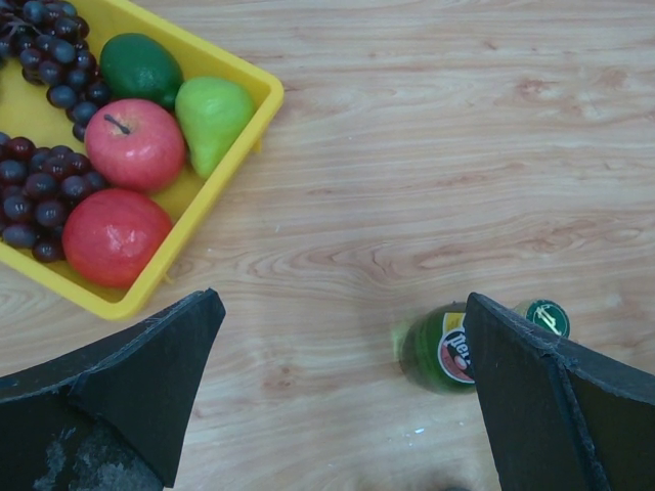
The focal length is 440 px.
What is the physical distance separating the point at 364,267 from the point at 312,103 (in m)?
0.185

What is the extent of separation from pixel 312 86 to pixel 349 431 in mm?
345

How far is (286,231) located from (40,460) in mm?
357

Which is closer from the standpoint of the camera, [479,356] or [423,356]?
[479,356]

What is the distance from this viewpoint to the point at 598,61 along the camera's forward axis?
0.537m

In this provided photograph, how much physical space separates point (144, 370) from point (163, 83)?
1.167 feet

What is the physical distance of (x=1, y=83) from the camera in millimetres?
431

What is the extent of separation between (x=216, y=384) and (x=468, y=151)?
341mm

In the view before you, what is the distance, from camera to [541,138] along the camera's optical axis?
1.603 feet

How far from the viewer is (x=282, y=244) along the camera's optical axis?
0.414m

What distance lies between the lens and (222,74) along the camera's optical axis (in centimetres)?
41.0

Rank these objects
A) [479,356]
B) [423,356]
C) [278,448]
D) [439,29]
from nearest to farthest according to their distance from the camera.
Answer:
[479,356]
[423,356]
[278,448]
[439,29]

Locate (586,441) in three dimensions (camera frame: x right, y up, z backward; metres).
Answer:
(0.045, -0.034, -0.074)

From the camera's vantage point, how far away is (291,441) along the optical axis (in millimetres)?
360

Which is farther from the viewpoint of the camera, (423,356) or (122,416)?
(423,356)

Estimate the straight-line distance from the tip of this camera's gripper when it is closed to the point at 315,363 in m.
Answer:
0.248

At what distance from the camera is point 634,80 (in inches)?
21.07

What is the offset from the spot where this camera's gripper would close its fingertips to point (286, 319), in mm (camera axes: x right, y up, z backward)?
(-40, -47, -243)

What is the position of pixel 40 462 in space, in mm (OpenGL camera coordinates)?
(-42, -32, -65)

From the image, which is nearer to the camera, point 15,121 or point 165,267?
point 165,267

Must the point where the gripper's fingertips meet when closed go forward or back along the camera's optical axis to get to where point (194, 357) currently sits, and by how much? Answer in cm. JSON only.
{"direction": "back", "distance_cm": 1.8}

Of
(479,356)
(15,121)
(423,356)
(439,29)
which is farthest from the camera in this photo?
(439,29)

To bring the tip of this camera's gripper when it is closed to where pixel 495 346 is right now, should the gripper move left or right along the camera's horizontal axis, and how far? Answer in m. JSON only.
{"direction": "right", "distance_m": 0.042}

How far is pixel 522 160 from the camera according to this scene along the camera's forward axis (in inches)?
18.76

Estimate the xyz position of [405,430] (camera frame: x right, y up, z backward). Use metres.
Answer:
(0.067, -0.157, -0.373)

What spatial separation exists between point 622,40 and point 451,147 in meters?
0.307

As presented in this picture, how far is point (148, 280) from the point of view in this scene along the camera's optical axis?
32.8 centimetres
